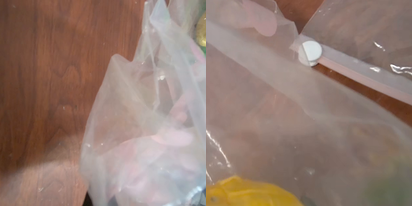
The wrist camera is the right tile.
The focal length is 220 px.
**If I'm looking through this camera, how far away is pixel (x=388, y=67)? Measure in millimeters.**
165 mm.

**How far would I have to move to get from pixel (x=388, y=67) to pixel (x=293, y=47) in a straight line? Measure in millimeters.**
61 mm.

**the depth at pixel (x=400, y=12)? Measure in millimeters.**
177 mm.

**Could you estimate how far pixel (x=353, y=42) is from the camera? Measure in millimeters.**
170 mm.

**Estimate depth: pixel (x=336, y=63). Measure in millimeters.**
162 mm.

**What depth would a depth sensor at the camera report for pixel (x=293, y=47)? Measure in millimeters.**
167 mm.

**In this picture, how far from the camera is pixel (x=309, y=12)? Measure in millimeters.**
178 mm.

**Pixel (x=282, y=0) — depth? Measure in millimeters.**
180 mm.

